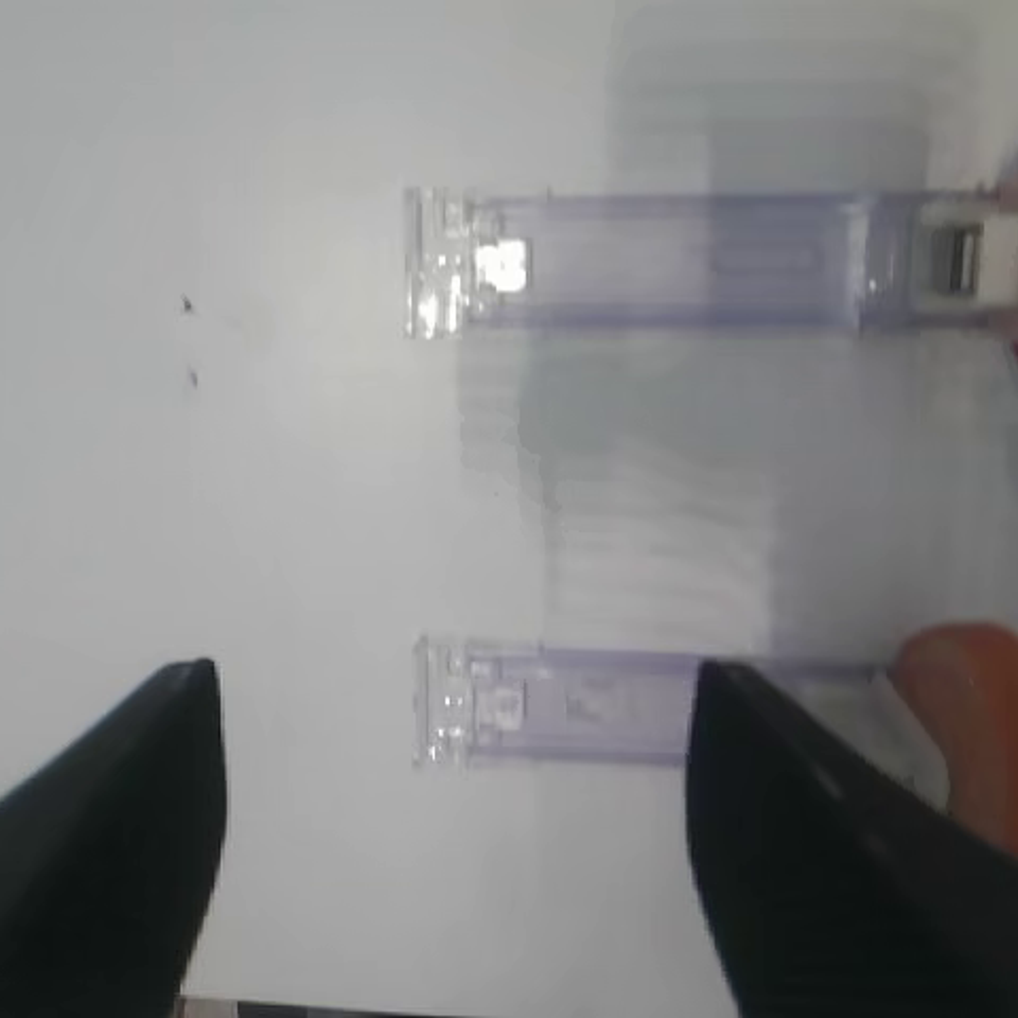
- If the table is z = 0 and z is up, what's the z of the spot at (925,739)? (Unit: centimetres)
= 4
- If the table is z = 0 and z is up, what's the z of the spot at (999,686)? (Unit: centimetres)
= 7
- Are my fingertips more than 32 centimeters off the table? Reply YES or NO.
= NO.
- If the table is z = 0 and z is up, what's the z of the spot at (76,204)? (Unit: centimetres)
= 0
